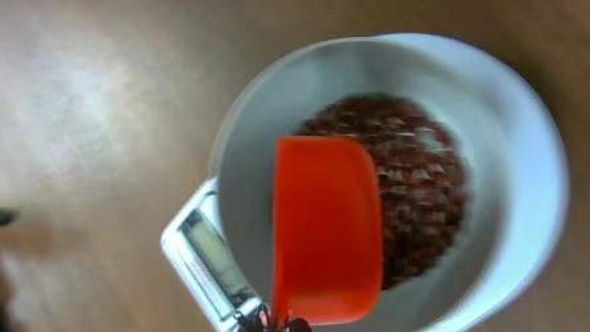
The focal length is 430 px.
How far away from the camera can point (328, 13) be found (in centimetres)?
26.5

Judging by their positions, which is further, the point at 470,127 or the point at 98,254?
the point at 98,254

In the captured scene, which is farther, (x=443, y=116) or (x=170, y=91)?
(x=170, y=91)

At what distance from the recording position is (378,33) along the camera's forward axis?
0.252 metres

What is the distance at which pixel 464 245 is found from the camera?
0.183 metres

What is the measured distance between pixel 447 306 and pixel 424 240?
41 millimetres

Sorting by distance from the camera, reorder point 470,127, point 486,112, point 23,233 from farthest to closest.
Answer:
point 23,233 → point 470,127 → point 486,112

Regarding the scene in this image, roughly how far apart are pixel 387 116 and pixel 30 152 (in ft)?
1.065

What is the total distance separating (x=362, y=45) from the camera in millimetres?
172

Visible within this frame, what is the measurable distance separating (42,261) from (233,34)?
259 millimetres

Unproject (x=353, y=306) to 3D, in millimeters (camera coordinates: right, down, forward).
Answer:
(15, 36, 107)

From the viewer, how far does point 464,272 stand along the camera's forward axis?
0.169 m

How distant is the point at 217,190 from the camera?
0.193 m

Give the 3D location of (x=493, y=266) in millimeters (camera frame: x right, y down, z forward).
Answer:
(68, 35, 147)

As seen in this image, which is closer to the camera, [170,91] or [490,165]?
[490,165]

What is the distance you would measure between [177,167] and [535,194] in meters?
0.225

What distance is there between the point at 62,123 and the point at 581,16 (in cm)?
36.6

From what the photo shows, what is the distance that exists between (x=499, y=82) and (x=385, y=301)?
0.109m

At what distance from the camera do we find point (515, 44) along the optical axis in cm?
22.5

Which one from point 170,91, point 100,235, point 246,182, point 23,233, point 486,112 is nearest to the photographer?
point 486,112

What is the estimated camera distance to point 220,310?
0.893ft

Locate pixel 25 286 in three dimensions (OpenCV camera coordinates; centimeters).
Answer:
(-24.3, 10.9, 37.2)

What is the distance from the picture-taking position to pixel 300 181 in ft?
0.376
